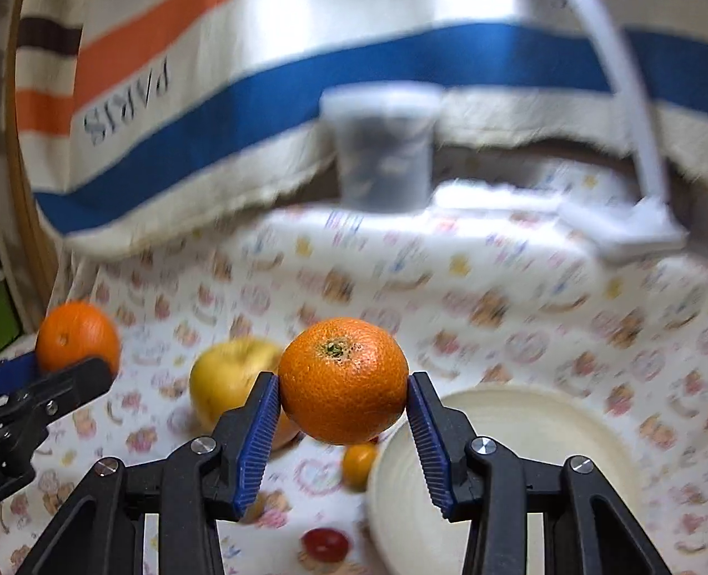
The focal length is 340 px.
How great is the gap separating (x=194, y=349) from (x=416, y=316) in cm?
24.8

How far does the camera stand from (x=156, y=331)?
0.385 m

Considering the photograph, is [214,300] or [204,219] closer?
[204,219]

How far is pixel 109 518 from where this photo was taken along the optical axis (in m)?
0.044

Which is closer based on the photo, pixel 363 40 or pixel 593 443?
pixel 593 443

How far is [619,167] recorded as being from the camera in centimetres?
26.7

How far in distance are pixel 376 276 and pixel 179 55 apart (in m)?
0.277

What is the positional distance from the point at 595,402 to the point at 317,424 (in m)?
0.283

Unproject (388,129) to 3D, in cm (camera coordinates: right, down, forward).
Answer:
(2.7, -12.2, 24.2)

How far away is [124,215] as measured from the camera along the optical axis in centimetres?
30.2

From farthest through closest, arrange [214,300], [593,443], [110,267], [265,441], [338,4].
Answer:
[110,267]
[214,300]
[338,4]
[593,443]
[265,441]

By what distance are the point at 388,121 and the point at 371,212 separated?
79 millimetres

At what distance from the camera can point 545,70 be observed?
0.229m

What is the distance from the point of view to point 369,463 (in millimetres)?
201

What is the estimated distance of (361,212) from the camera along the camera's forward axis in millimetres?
286

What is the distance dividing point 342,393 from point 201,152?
0.256 m

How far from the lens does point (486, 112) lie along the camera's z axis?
0.240 metres

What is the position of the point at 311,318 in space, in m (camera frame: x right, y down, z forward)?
(-0.041, 0.030, 0.329)

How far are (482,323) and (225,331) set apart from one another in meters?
0.271

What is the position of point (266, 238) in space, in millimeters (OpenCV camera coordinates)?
(-80, -45, 305)

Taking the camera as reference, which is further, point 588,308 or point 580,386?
point 580,386

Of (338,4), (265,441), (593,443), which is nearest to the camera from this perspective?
(265,441)

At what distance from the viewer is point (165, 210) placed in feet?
0.945
